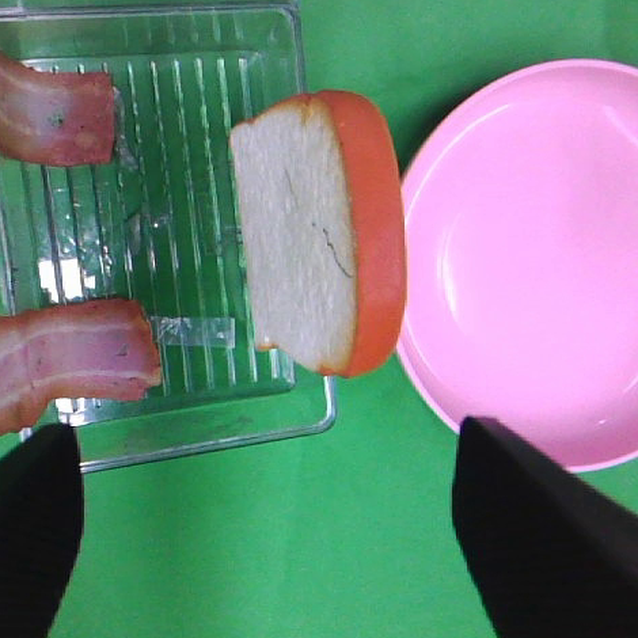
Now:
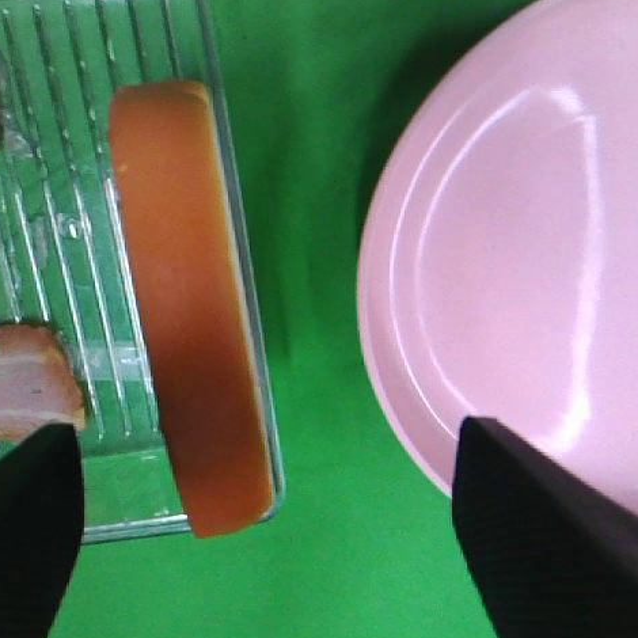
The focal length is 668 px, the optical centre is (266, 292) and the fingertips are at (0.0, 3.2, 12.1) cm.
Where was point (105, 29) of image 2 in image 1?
[202, 80]
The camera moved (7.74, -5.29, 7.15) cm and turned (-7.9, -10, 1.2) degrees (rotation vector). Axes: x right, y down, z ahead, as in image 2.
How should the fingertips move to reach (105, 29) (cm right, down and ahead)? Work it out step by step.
Match in image 1: (202, 80)
Lens distortion: small
Corrected for the turn = (202, 80) rotated by (7.9, 10, -1.2) degrees = (313, -26)
Parallax in x = 313 − 105 = 208 px
Pixels from centre = 313 − 266 = 47 px
Depth = (focal length × move right − pixels from centre × move ahead) ÷ parallax = (668 × 7.74 − 47 × 7.15) ÷ 208 = (5170.32 − 336.05) ÷ 208 = 4834.27 ÷ 208 = 23.2 cm
Right of the camera = (x − centre x) × depth ÷ focal length = (105 − 266) × 23.2 ÷ 668 = -5.6 cm
Down from the camera = (y − centre y) × depth ÷ focal length = (29 − 292) × 23.2 ÷ 668 = -9.1 cm
From the fingertips = (right, down, depth) − fingertips = (-5.6, -9.1, 23.2) − (0.0, 3.2, 12.1) = (-5.6, -12.3, 11.1) cm
Would the fingertips close on that exact spot? no
